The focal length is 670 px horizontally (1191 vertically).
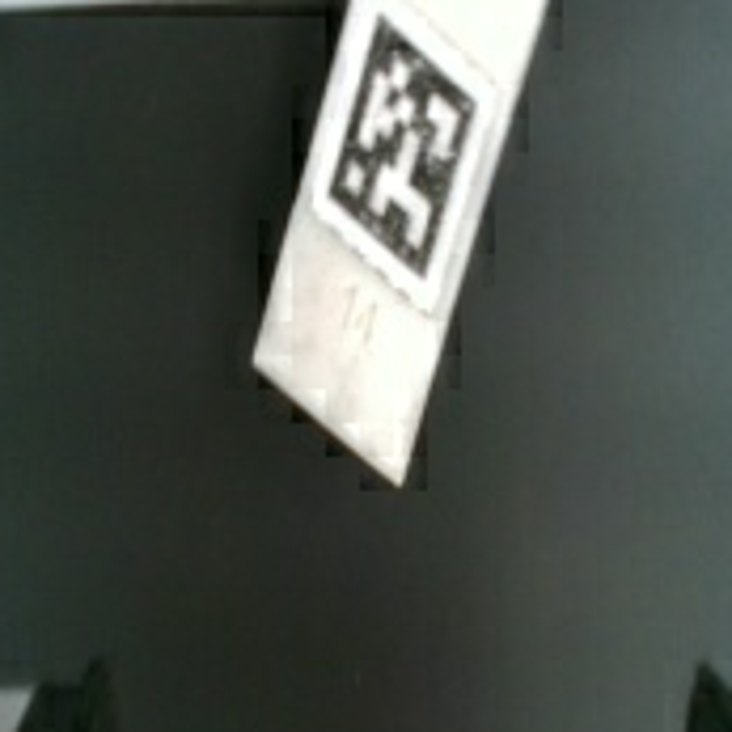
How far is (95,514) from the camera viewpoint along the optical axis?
15.6 centimetres

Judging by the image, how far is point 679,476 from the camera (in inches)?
5.98

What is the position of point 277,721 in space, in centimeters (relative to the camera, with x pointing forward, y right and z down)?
(15.8, -2.1, 4.8)

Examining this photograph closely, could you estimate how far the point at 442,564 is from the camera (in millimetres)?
155

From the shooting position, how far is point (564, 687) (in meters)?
0.156

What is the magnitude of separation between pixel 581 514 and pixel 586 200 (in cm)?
4.0

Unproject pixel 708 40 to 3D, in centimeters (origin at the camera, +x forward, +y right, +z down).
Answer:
(14.5, 7.4, -3.9)

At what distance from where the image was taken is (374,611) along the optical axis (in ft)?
0.511

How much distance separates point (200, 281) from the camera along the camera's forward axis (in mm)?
151

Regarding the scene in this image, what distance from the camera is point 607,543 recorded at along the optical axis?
0.503 feet

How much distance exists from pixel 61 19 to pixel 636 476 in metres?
0.140

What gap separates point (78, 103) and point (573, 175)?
10.9cm

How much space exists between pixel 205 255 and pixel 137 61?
0.091 ft

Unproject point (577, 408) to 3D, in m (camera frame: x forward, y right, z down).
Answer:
(0.151, 0.048, 0.005)

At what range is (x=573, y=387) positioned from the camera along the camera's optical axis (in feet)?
0.495

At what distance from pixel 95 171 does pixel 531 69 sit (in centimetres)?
9.7

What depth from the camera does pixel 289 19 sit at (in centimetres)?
14.6

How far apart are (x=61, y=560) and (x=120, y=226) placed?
4.7cm
